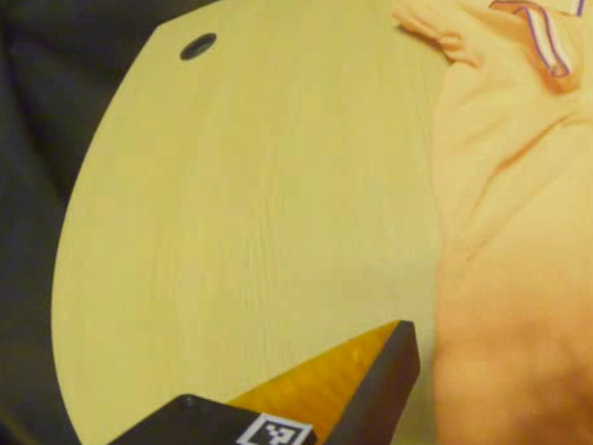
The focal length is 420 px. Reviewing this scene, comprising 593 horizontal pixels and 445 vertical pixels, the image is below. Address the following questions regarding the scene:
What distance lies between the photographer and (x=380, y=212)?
0.840ft

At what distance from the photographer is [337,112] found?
12.76 inches

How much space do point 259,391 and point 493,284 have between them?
0.471 ft

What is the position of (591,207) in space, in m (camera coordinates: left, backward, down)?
(-0.162, -0.185, -0.005)

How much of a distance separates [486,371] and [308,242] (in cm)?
14.0

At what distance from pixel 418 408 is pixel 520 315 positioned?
3.08 inches

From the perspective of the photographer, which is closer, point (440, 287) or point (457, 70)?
point (440, 287)

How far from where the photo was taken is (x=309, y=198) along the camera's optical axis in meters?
0.29

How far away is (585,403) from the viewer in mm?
146

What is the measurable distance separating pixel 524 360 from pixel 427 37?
322 mm

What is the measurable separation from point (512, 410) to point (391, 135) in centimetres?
21.8

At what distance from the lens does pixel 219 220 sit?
0.32m

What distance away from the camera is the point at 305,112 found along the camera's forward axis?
34.2cm

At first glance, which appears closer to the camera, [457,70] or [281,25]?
[457,70]

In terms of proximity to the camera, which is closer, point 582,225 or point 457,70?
point 582,225

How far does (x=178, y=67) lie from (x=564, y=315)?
549 mm

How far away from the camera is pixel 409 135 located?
27.7 cm

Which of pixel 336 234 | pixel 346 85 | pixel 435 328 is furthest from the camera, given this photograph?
pixel 346 85

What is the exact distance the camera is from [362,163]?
0.928 ft

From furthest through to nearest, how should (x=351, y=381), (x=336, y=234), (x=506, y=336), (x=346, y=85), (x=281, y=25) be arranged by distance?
(x=281, y=25) > (x=346, y=85) > (x=336, y=234) > (x=506, y=336) > (x=351, y=381)

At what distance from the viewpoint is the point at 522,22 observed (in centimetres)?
25.0

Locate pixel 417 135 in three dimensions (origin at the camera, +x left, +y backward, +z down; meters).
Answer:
(-0.084, -0.274, -0.070)

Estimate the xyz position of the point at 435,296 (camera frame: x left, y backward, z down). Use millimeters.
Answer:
(-72, -213, 47)
